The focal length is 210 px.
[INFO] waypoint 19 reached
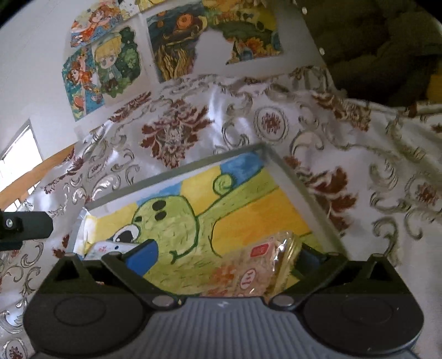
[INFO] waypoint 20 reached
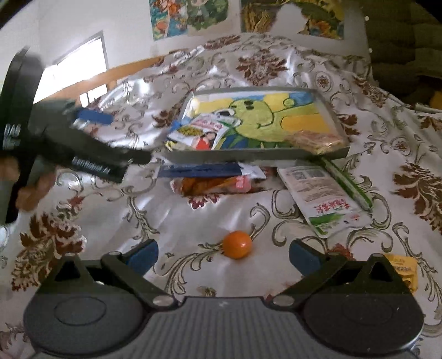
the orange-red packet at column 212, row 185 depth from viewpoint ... 31.7 cm
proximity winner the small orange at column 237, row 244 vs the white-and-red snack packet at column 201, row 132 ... the small orange
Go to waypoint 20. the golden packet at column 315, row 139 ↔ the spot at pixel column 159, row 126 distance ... 39.8 cm
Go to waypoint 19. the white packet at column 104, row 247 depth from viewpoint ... 28.2 cm
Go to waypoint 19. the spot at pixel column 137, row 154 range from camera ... 40.8 cm
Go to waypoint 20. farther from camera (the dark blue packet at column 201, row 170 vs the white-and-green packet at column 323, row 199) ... the dark blue packet
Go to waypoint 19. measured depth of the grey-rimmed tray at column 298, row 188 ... 25.2 cm
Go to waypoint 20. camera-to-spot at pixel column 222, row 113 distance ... 50.0 cm
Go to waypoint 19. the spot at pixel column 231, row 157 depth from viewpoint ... 34.4 cm
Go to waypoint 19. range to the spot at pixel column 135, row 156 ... 40.7 cm
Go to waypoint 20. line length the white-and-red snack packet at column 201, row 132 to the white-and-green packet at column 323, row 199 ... 27.6 cm
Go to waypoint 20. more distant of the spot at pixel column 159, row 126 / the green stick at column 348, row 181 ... the spot at pixel column 159, row 126
